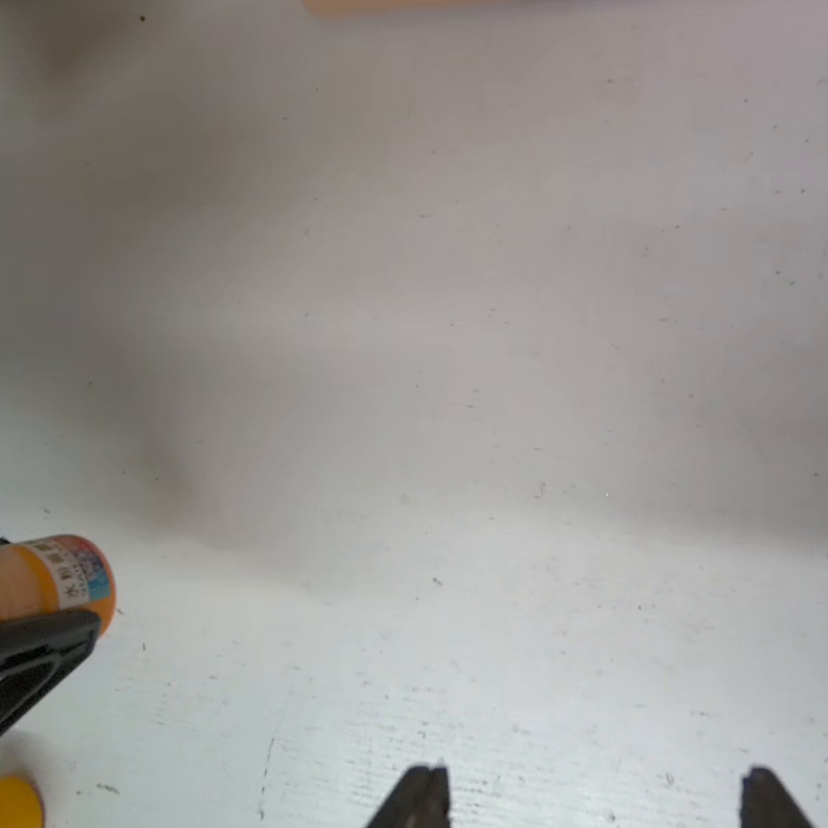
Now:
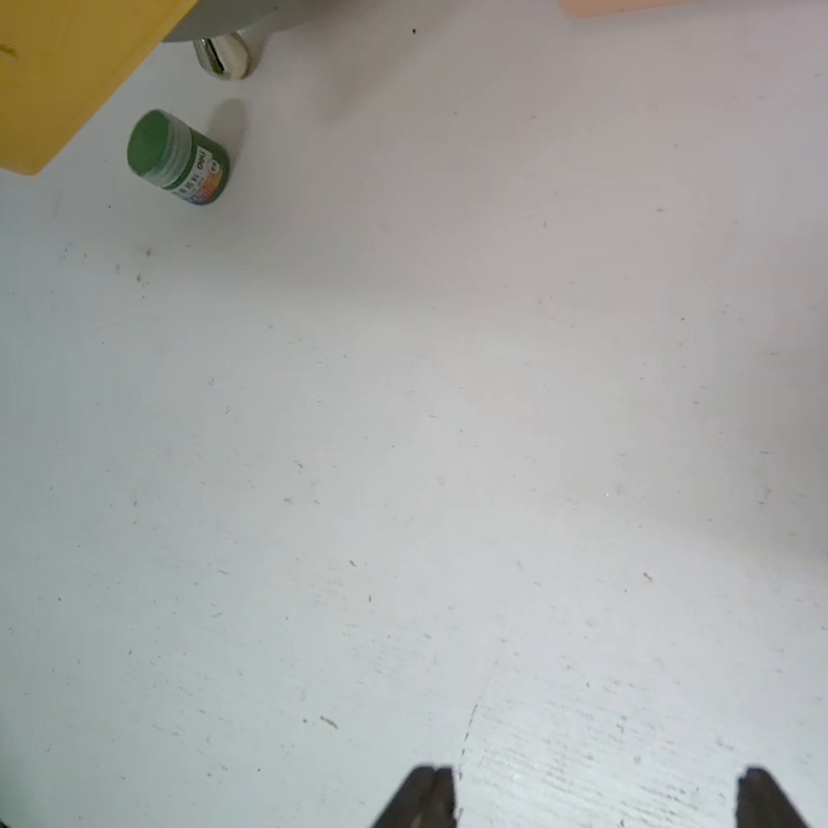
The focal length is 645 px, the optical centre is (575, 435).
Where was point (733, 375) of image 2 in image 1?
[503, 376]
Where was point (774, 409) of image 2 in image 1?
[542, 407]
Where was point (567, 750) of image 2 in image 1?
[372, 765]
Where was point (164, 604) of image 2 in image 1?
out of view
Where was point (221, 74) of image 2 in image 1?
out of view
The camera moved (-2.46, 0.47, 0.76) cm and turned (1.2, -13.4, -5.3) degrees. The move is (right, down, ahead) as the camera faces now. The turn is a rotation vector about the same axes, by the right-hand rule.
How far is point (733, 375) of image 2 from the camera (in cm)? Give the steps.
Match in image 1: (503, 376)
Lens distortion: small
Without the rotation = (503, 376) rotated by (-1.2, 13.4, 5.3) degrees = (659, 390)
Shift in x = 659 - 733 = -74 px
Pixels from centre = 659 - 575 = 84 px
Depth = (focal length * move right - pixels from centre * move ahead) / shift = (645 * (-2.46) - 84 * 0.76) / (-74) = (-1586.7 - 63.84) / (-74) = -1650.54 / (-74) = 22.3 cm
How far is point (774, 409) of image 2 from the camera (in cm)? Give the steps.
Match in image 1: (542, 407)
Lens distortion: small
Without the rotation = (542, 407) rotated by (-1.2, 13.4, 5.3) degrees = (696, 424)
Shift in x = 696 - 774 = -78 px
Pixels from centre = 696 - 575 = 121 px
Depth = (focal length * move right - pixels from centre * move ahead) / shift = (645 * (-2.46) - 121 * 0.76) / (-78) = (-1586.7 - 91.96) / (-78) = -1678.66 / (-78) = 21.5 cm
